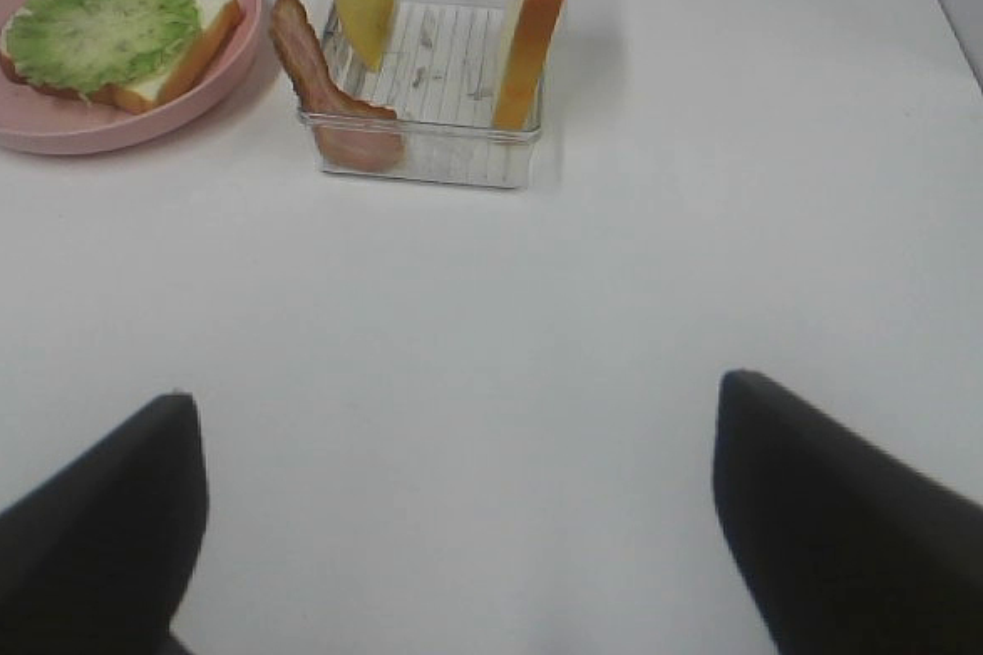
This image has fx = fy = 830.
The side offset from the fingertips to the bacon strip works out to 4 cm left.
The bacon strip lies ahead of the gripper tips, along the gripper axis, by 35 cm.
